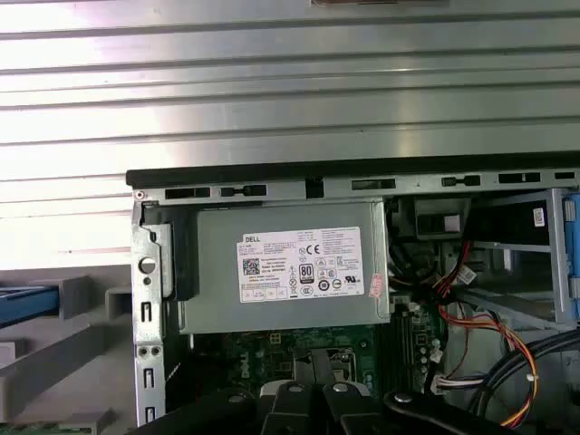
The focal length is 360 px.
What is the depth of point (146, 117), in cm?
38.2
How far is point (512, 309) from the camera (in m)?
0.27
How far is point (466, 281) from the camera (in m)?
0.33
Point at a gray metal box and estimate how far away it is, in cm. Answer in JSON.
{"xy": [216, 310], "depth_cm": 22.1}
